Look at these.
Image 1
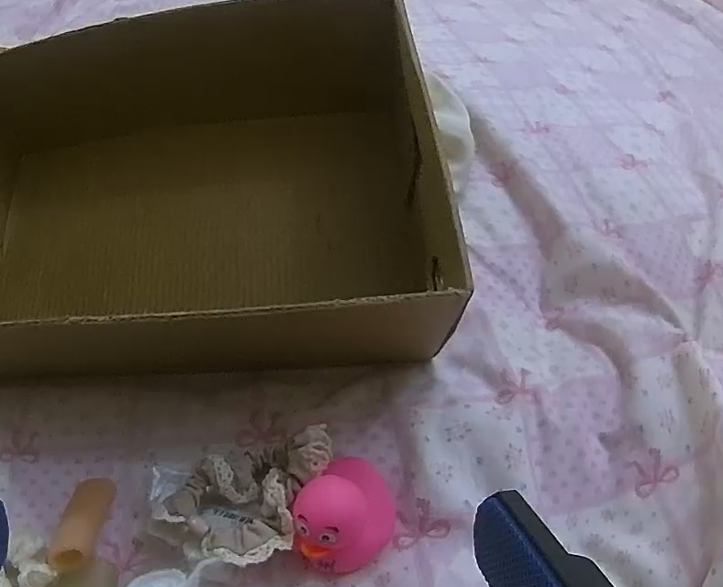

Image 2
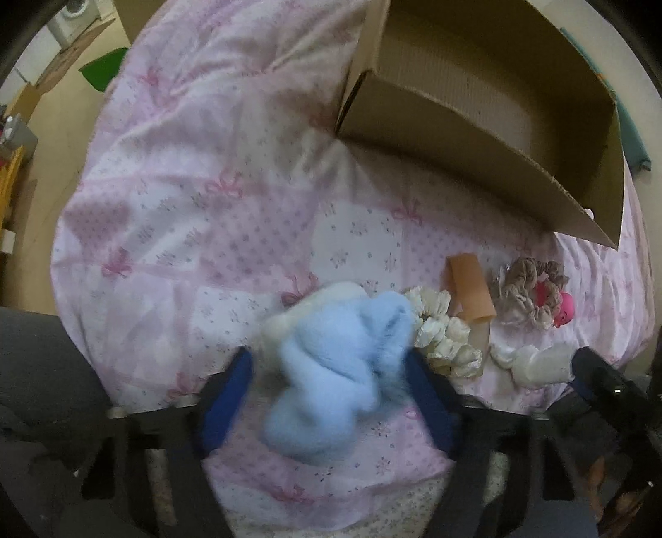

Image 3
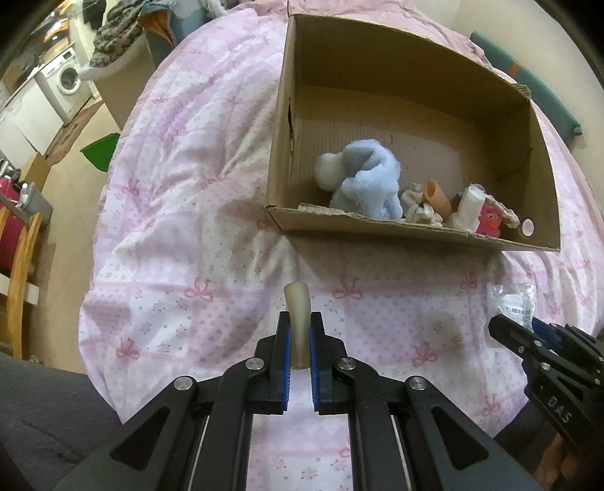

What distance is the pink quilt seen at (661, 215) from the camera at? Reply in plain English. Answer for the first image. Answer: 37.6 centimetres, roughly.
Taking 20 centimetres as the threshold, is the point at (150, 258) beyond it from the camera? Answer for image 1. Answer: Yes
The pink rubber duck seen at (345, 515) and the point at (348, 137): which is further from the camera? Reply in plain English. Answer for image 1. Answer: I think the point at (348, 137).
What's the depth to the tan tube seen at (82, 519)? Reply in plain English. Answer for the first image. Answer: 20.8 centimetres or so.
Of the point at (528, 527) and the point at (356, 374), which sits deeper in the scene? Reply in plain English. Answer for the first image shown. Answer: The point at (356, 374), I'd say.
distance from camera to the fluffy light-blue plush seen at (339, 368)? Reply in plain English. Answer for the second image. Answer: Roughly 8.9 centimetres from the viewpoint.
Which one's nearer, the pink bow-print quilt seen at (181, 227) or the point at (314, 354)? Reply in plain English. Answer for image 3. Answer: The point at (314, 354), by the look of it.
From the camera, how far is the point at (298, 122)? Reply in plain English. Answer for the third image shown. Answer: Maybe 21.7 centimetres.
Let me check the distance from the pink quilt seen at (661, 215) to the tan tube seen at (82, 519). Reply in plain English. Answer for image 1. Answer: About 41.5 centimetres apart.
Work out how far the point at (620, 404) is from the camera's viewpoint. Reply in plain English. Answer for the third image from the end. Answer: Close to 26.7 centimetres.
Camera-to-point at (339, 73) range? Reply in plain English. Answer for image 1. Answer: 33.6 centimetres, roughly.
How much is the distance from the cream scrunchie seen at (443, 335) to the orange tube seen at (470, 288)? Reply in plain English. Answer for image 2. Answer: They're about 4.4 centimetres apart.
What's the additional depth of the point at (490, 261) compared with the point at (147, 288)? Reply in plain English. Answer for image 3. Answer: Roughly 2.7 centimetres.
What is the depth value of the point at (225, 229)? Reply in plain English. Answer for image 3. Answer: It's roughly 19.0 centimetres from the lens.
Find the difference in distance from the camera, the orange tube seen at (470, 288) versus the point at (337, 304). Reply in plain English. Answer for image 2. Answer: Approximately 4.4 centimetres.
